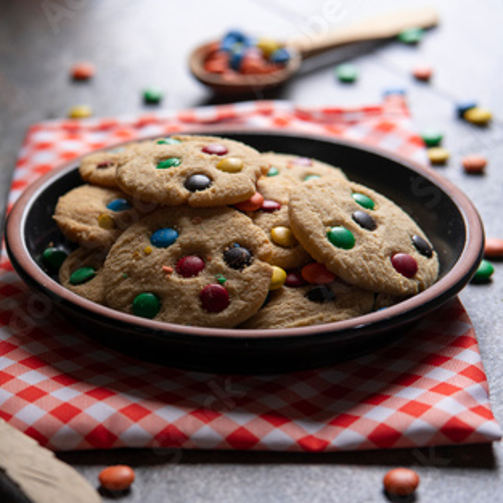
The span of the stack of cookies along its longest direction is 0.171 m.
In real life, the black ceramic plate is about 0.198 m long.
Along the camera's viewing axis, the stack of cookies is 0.569 m out.
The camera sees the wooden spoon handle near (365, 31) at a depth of 0.883 m.
